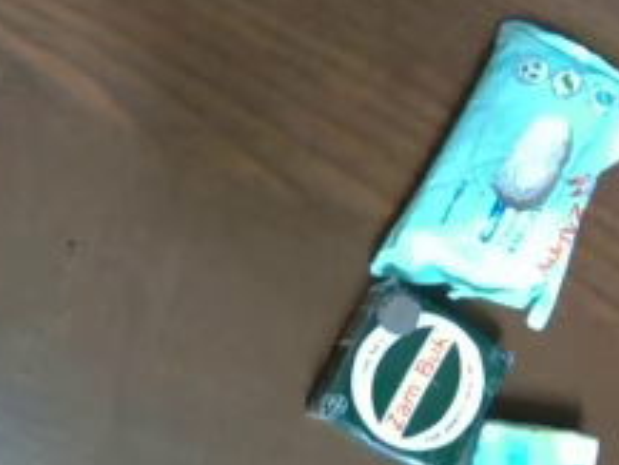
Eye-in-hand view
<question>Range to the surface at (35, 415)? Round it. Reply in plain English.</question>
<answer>Its depth is about 0.37 metres.</answer>
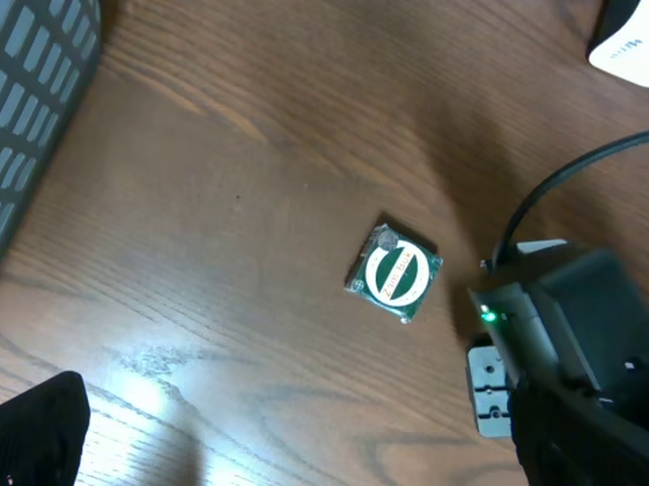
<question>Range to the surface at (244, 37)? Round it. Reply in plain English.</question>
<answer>Its depth is about 0.39 metres.</answer>
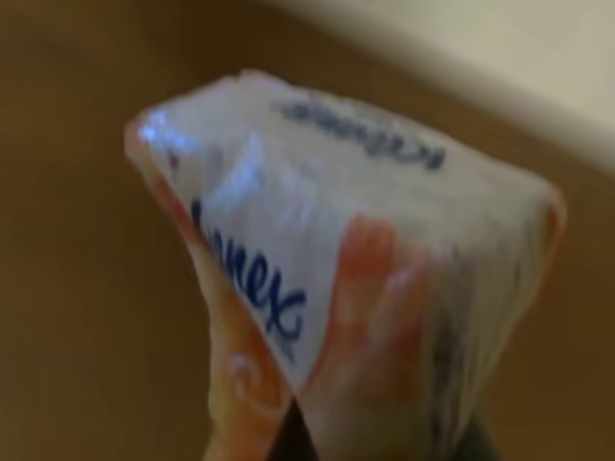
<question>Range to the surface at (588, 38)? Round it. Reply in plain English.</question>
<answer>Its depth is about 0.37 metres.</answer>
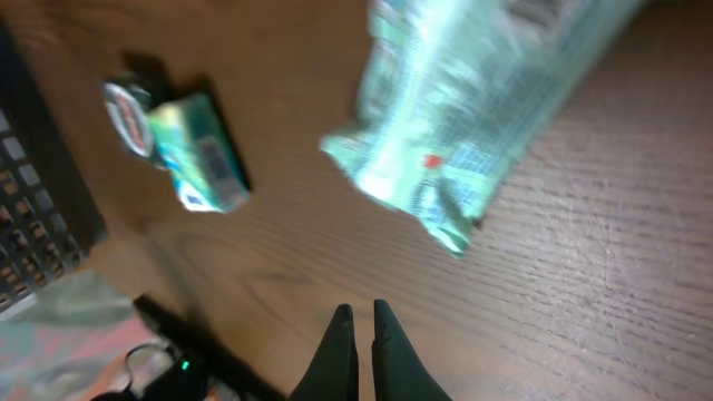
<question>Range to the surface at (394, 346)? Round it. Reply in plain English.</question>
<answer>Its depth is about 0.07 metres.</answer>
